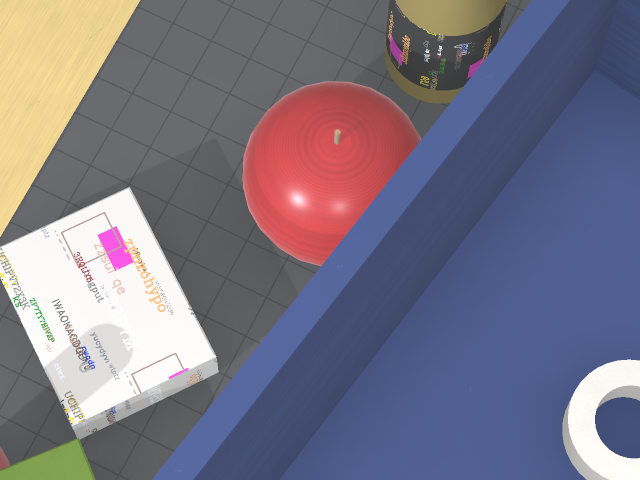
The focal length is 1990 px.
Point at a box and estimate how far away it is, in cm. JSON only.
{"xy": [105, 313], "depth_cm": 85.5}
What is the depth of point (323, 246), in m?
0.841
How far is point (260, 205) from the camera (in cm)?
84.6
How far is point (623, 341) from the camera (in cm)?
87.8
